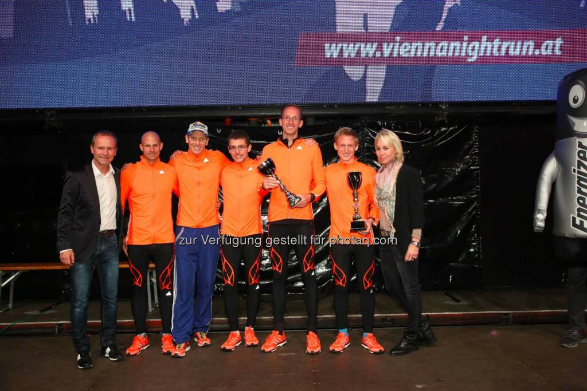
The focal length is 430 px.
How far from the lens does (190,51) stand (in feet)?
14.8

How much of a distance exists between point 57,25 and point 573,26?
5401 mm

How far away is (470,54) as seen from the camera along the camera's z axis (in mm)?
4539

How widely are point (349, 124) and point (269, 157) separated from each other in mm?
1778

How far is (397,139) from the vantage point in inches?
149

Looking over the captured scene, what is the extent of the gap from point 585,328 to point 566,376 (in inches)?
36.5

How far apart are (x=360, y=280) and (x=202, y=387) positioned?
61.5 inches

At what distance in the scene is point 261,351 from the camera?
385 cm

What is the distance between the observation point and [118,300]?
17.7 ft

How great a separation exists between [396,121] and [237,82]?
2001 mm

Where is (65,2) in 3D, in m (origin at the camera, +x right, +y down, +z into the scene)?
(-2.37, -2.01, 4.48)

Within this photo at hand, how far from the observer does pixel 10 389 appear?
3236 mm

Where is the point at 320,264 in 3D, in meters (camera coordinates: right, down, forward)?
(0.34, 0.85, 5.32)

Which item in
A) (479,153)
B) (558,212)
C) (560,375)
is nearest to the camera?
(560,375)

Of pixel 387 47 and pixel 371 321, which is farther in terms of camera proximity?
pixel 387 47

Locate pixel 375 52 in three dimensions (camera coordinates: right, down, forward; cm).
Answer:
(86, -151, 455)

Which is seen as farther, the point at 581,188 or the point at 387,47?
the point at 387,47

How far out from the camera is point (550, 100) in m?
4.59

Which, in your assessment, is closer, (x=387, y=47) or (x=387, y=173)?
(x=387, y=173)

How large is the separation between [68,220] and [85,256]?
325 mm

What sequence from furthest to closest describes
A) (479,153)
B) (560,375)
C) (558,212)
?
1. (479,153)
2. (558,212)
3. (560,375)

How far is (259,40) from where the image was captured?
454 cm

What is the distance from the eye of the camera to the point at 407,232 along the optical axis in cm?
363
